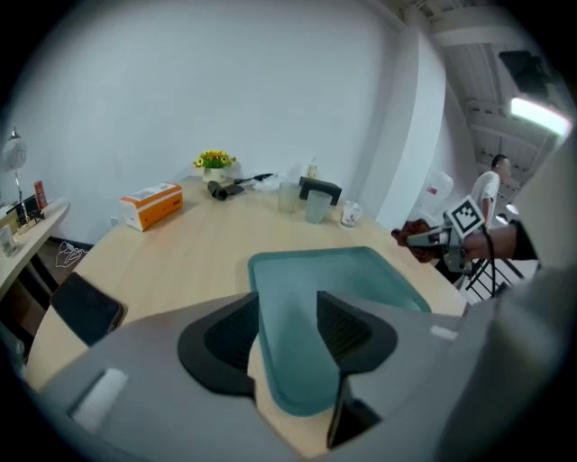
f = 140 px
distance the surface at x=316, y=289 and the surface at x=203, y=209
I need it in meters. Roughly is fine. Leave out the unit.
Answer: 0.38
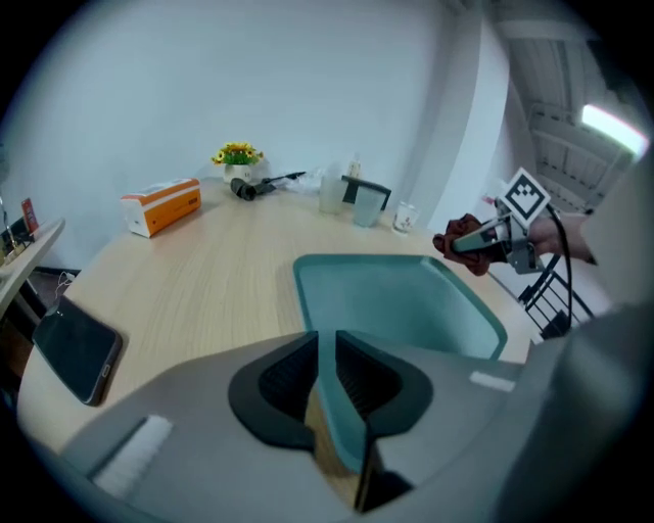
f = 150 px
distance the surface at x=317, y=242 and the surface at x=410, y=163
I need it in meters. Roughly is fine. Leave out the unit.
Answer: 1.05
